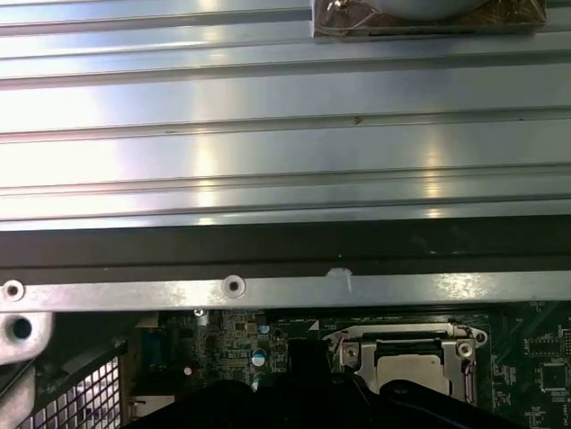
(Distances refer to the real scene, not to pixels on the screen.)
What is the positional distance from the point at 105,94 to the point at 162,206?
9.2 centimetres

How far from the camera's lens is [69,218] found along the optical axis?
255 millimetres

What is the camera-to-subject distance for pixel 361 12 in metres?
0.246

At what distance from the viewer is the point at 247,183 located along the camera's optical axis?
258 millimetres

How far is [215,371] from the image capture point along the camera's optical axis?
0.224 metres

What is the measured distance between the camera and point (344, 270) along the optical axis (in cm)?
7.7

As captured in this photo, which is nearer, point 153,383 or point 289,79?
point 153,383

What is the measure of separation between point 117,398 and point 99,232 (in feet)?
0.497

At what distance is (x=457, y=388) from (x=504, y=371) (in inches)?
1.33

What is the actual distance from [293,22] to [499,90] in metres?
0.156

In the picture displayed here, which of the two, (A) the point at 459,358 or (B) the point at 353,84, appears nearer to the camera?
(A) the point at 459,358

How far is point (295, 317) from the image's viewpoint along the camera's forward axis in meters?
0.224

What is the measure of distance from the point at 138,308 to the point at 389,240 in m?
0.057

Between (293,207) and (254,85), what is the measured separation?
92mm

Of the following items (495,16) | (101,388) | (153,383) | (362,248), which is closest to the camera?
(362,248)

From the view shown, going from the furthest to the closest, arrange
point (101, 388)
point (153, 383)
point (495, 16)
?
point (495, 16) > point (153, 383) > point (101, 388)

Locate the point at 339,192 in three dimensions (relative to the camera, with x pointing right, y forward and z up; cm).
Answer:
(3.9, 25.7, 1.6)

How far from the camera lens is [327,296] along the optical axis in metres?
0.077

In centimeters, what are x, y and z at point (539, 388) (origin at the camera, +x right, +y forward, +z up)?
(15.8, 22.0, -10.9)

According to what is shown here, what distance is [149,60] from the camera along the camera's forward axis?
10.19 inches

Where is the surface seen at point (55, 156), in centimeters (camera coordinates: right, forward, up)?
(-16.8, 25.7, 4.2)

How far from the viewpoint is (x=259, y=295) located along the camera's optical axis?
7.8cm

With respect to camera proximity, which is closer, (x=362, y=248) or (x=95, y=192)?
(x=362, y=248)
